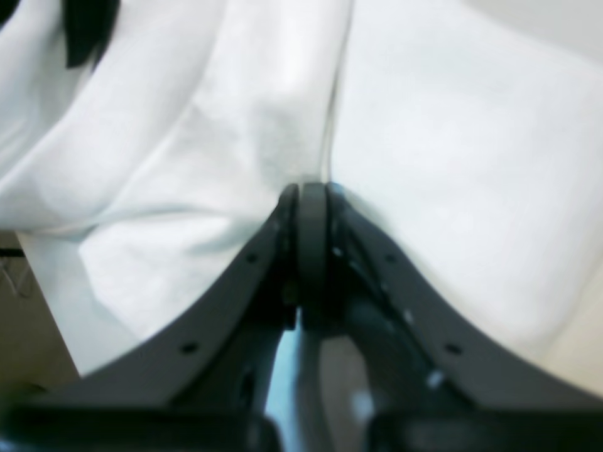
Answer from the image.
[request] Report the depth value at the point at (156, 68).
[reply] approximately 5.7in
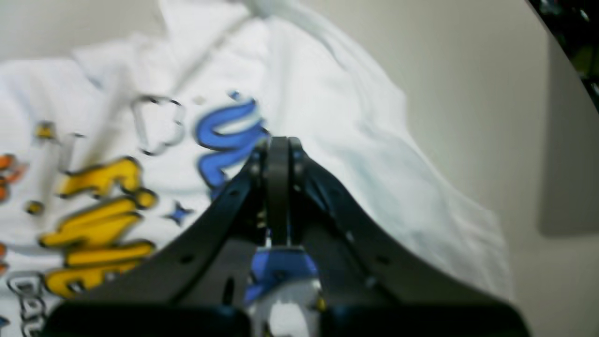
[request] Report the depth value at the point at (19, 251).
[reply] approximately 7.4in
